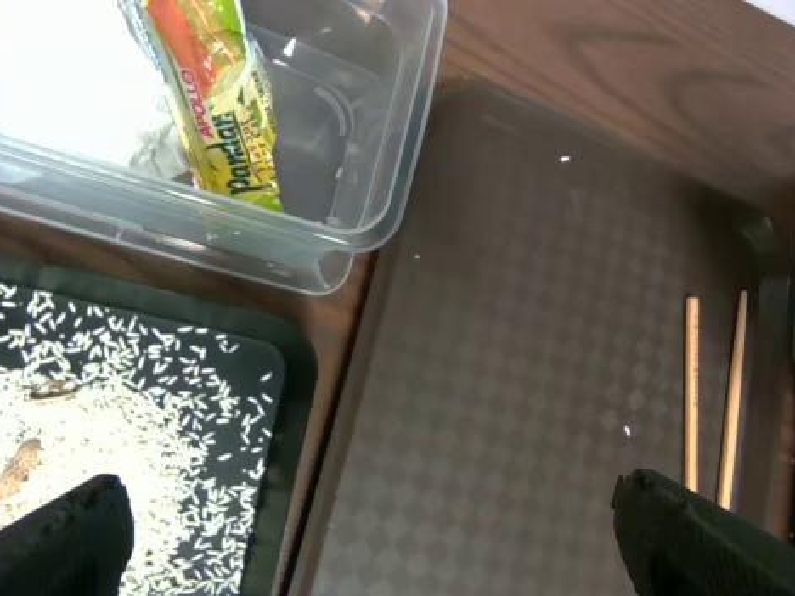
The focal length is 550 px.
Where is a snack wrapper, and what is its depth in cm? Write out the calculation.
Position in the image: (197, 41)
Edge pixels: (174, 117), (268, 78)
Size in pixels = sqrt((268 - 174)^2 + (117 - 78)^2) = 102 px
True size: about 5.0 cm
Depth = focal length * true size / size in pixels = 550 * 5.0 / 102 = 27.0 cm
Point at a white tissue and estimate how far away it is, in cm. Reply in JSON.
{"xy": [62, 84], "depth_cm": 27.2}
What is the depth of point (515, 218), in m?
0.350
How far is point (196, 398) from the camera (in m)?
0.282
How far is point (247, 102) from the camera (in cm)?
27.5
